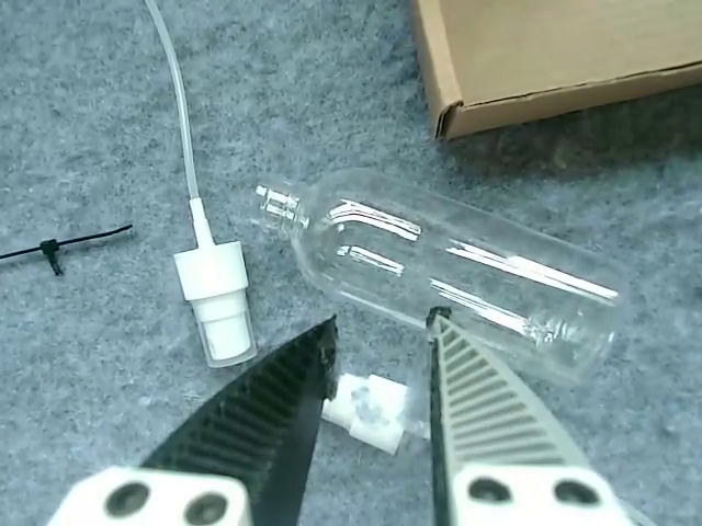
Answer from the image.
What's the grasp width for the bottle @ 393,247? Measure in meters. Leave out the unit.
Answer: 0.046
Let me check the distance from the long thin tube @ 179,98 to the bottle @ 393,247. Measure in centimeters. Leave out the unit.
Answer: 9.4
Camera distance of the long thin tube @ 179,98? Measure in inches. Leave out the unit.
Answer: 7.1
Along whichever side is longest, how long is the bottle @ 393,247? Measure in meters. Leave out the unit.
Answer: 0.132
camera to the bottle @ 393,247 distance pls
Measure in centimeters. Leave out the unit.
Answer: 17.4
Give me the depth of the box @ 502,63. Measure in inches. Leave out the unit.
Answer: 6.5
